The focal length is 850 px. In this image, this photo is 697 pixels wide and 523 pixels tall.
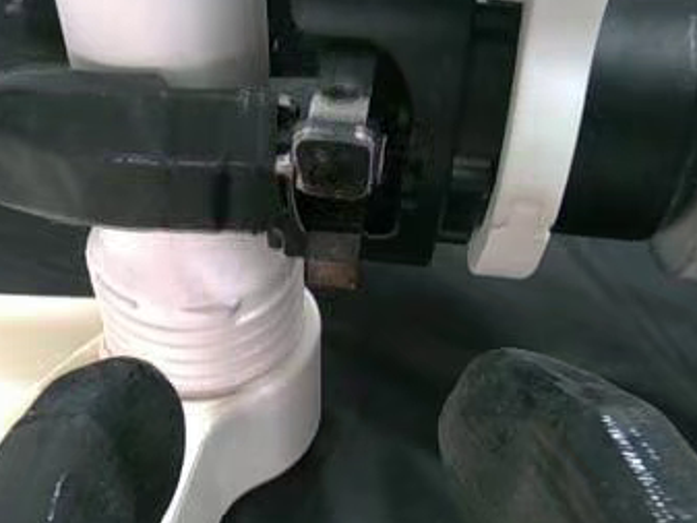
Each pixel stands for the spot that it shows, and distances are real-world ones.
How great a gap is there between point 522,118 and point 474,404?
48 millimetres

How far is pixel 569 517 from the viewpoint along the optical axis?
71mm

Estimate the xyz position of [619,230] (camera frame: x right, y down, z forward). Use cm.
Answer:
(4.5, -0.5, 14.8)

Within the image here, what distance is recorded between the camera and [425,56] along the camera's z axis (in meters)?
0.126

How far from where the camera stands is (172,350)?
184 millimetres

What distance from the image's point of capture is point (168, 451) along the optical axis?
8.9 cm

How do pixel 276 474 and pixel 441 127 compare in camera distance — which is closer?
pixel 441 127

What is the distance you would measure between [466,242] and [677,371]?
0.130 meters

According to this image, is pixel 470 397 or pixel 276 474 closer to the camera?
pixel 470 397

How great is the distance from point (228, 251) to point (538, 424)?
0.326 ft

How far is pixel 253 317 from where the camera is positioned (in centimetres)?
18.5

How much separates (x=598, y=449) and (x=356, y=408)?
16.5cm

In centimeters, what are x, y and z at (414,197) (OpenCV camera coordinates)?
(1.0, -1.0, 13.7)

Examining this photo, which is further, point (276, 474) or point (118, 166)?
point (276, 474)

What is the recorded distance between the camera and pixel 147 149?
128 millimetres

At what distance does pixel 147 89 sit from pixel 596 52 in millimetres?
67

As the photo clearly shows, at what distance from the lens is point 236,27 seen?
0.469 feet

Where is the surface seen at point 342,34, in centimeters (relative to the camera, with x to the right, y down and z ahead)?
(-0.1, -3.3, 12.7)

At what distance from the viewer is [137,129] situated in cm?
12.8

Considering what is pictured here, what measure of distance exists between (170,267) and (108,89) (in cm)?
4.9

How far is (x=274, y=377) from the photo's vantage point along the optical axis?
199 mm

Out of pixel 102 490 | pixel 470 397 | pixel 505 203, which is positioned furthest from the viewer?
pixel 505 203

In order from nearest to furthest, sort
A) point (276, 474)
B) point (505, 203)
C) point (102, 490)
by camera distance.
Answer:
point (102, 490), point (505, 203), point (276, 474)
